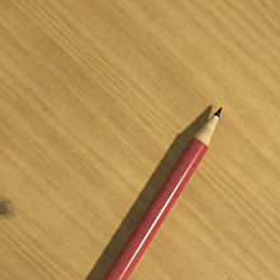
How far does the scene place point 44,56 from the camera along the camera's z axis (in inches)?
11.80

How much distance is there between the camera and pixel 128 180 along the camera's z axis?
0.971 ft

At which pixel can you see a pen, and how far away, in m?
[147, 227], 0.283 m

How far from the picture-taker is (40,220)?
0.288 meters

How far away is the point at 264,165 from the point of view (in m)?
0.305

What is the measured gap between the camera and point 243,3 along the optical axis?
0.316 m

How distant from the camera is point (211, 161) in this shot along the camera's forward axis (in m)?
0.302

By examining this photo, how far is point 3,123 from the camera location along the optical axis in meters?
0.293
